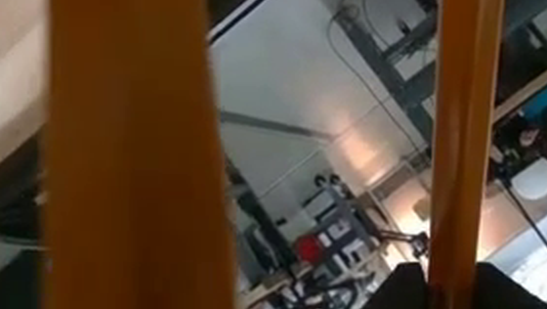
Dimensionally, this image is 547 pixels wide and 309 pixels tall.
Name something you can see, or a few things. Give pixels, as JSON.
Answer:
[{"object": "pencil", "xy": [454, 139]}]

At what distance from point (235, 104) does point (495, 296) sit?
10.508 feet

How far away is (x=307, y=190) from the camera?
3646 mm

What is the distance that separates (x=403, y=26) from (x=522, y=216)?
48.87 inches

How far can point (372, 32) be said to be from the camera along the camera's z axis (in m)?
3.05

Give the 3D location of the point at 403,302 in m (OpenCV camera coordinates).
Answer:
(0.018, 0.020, 0.085)

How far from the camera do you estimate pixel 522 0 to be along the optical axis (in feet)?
8.28

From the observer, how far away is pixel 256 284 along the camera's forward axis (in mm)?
3704

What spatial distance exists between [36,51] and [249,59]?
8.516 ft

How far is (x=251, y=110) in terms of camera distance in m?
3.45

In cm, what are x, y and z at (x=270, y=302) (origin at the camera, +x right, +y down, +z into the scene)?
(-0.5, 86.4, 373.8)

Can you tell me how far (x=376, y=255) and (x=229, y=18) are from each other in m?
3.42

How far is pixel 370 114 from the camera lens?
349.2cm

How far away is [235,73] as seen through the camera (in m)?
2.92

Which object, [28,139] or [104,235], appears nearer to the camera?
[104,235]

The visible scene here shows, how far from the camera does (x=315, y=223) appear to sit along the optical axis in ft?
12.03

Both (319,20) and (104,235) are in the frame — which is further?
(319,20)
